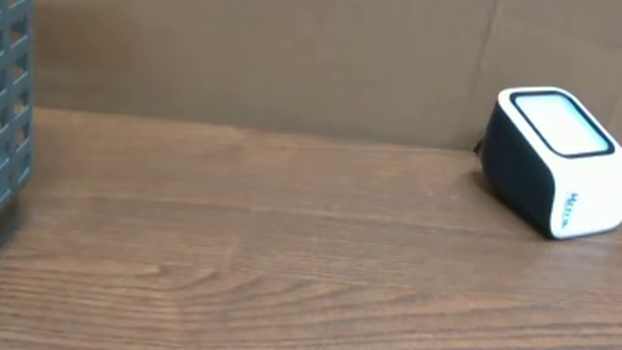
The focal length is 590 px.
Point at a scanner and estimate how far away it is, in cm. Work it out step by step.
Location: (555, 160)
Edges: (495, 105), (617, 227)
Apparent size = √((617 - 495)² + (227 - 105)²) = 173 px
True size ≈ 14.6 cm
Distance from the camera = focal length · true size / apparent size = 590 · 14.6 / 173 = 49.8 cm
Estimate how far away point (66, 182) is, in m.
0.49
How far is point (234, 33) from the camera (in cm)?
59.0
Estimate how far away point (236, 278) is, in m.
0.40
